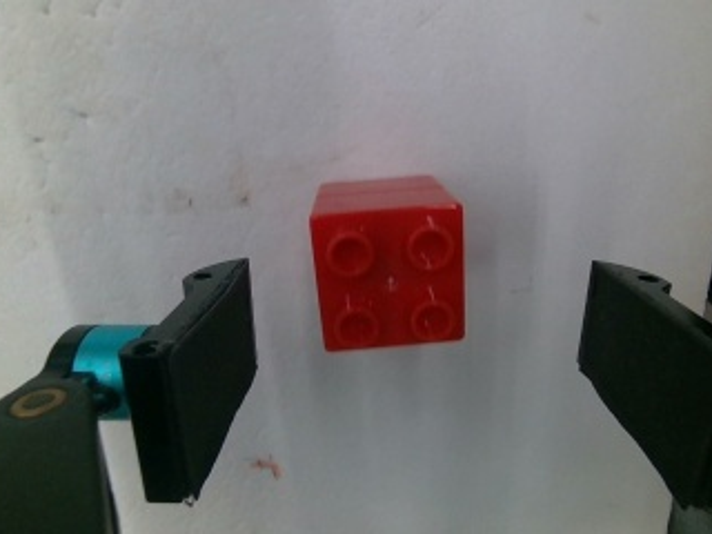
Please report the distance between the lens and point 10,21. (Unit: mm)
131 millimetres, roughly.

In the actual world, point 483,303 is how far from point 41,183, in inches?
I get 5.5 inches.

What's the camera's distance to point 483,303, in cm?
Point 483,303 sits about 15.6 centimetres away.

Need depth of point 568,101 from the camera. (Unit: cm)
14.0 centimetres or so.

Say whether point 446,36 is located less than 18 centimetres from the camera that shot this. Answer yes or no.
Yes.

